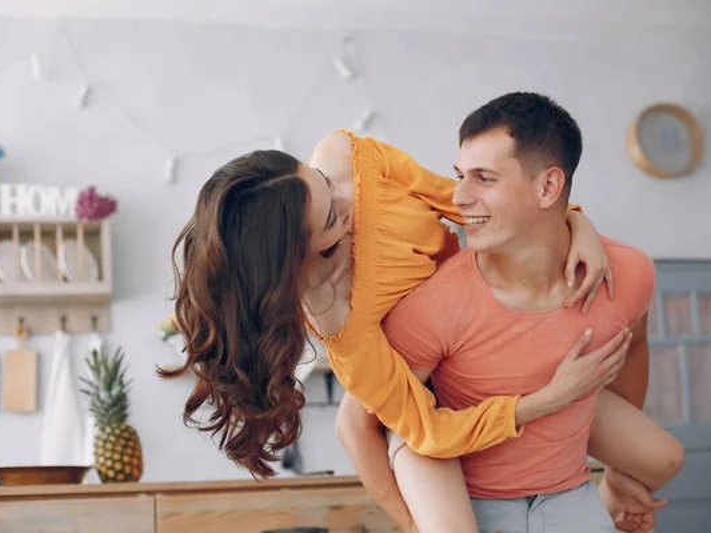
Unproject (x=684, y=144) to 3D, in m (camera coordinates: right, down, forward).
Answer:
(1.65, -0.61, 5.18)

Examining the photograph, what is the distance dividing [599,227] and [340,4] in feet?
5.43

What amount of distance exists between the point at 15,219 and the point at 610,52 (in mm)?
2994

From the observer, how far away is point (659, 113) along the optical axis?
17.0ft

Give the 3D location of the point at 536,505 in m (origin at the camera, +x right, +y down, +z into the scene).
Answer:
(0.36, 0.47, 2.02)

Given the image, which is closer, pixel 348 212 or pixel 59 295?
pixel 348 212

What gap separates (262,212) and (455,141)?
10.8ft

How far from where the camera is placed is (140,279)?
178 inches

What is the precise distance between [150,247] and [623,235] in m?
2.28

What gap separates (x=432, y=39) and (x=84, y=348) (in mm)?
2207

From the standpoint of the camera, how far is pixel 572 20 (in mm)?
5116

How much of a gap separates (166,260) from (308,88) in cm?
106

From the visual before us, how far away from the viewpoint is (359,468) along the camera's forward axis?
2.11 meters

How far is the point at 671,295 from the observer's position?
5079mm

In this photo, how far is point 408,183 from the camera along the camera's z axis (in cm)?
204

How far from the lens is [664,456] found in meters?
2.17

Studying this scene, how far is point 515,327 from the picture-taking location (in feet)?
6.32

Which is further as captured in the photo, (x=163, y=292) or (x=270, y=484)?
(x=163, y=292)

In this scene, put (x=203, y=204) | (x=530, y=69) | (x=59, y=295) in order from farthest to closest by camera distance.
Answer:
(x=530, y=69), (x=59, y=295), (x=203, y=204)

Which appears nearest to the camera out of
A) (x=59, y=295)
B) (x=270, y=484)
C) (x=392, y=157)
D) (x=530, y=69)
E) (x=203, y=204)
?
(x=203, y=204)

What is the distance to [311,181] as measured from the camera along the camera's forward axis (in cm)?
176

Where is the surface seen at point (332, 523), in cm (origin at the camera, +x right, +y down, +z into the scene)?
(-6, 70, 279)

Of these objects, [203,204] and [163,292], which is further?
[163,292]
